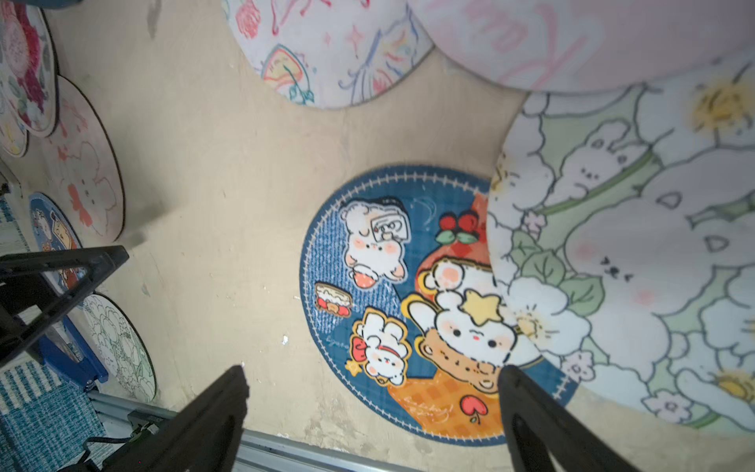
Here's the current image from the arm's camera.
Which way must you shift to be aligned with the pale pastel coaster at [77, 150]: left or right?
Left.
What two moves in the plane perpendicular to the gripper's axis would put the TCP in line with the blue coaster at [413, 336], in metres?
0.026 m right, then 0.048 m down.
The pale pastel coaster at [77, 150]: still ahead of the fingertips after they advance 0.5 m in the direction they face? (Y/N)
N.
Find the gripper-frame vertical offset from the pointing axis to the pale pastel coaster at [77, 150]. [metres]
0.032 m up.
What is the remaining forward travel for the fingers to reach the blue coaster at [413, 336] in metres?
0.068 m.
